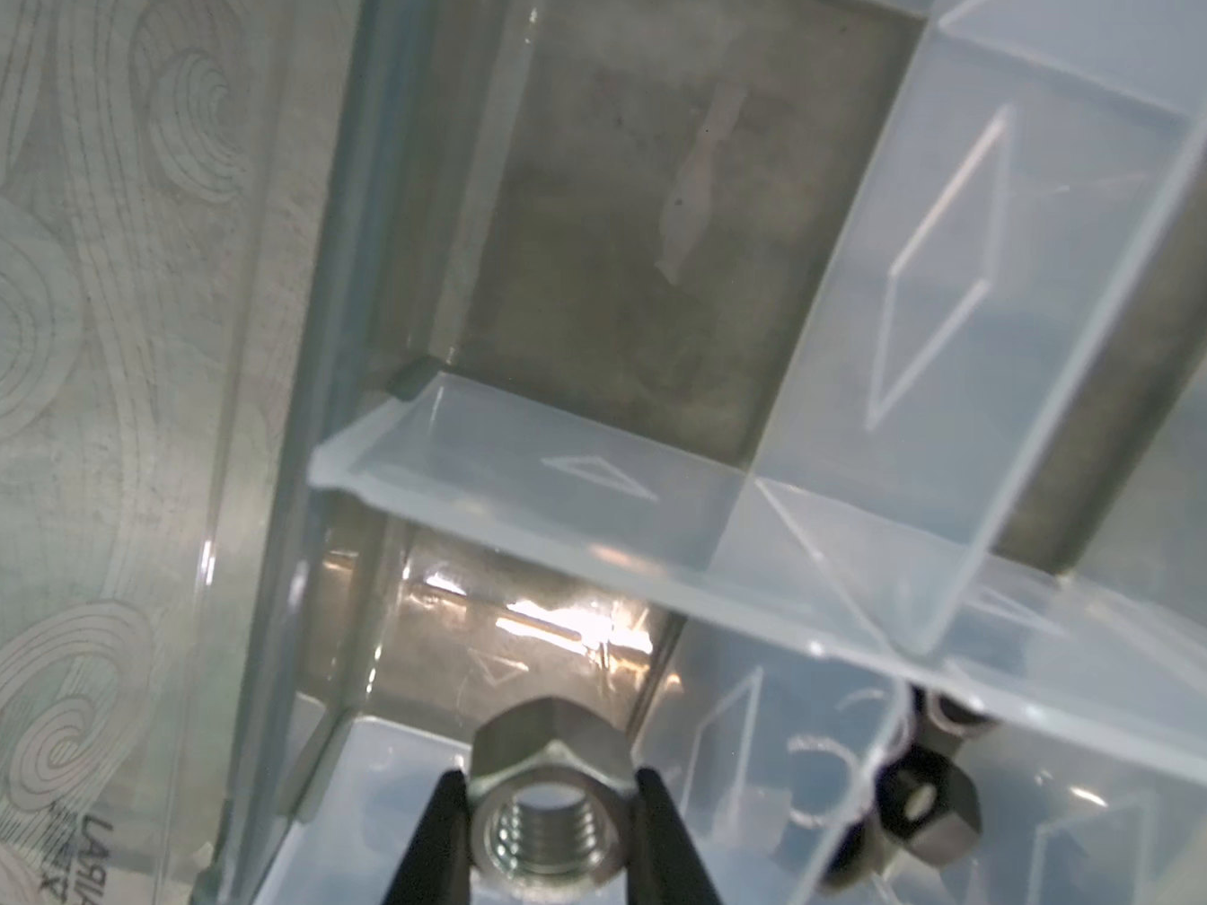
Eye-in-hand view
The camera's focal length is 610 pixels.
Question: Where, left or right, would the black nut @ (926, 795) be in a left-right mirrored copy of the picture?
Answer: left

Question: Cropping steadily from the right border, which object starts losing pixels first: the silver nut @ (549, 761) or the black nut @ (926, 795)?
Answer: the black nut

